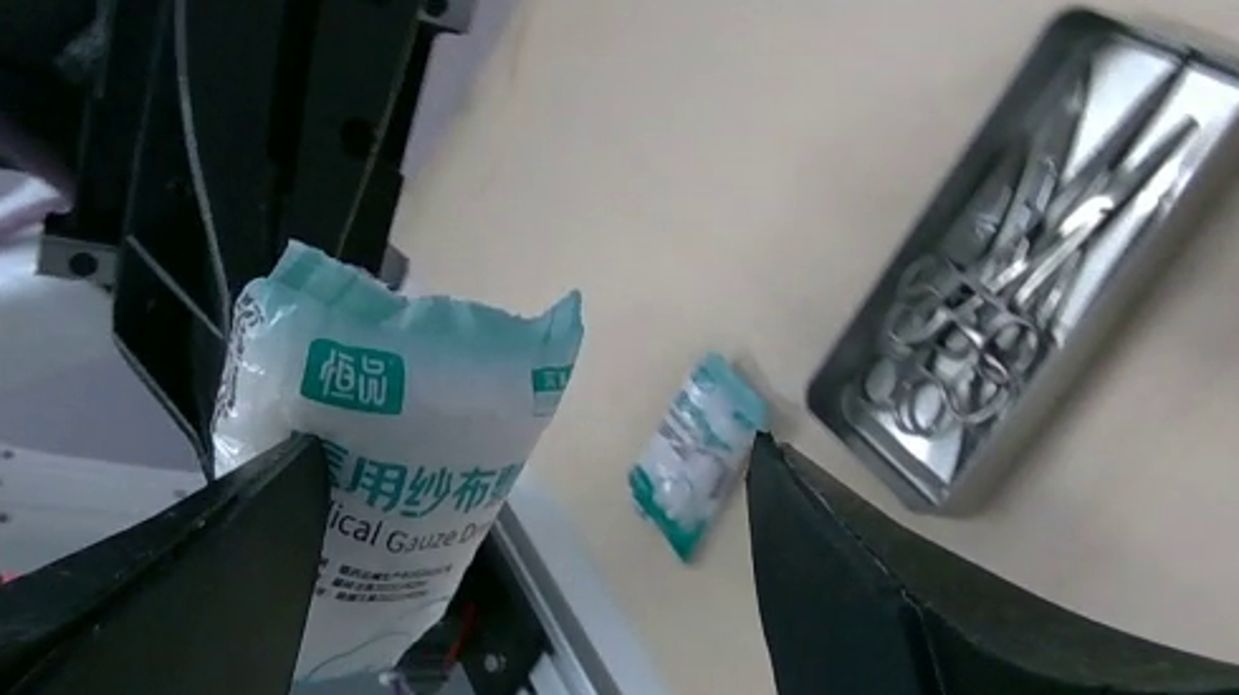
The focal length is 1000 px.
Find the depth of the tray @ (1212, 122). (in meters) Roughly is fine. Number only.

0.36

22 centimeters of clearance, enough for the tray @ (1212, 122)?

yes

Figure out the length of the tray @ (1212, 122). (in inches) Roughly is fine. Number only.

8

